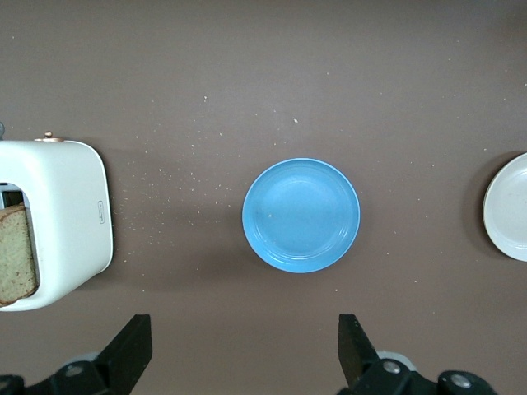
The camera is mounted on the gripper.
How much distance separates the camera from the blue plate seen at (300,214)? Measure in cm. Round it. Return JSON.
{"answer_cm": 56}

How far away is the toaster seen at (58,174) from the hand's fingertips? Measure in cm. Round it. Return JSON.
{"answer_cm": 38}

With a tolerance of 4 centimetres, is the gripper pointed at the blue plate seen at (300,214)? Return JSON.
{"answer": false}

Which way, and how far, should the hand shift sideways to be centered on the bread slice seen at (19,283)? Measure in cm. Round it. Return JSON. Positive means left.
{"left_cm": 29}

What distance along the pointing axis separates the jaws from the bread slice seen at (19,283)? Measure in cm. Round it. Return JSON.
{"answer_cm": 21}

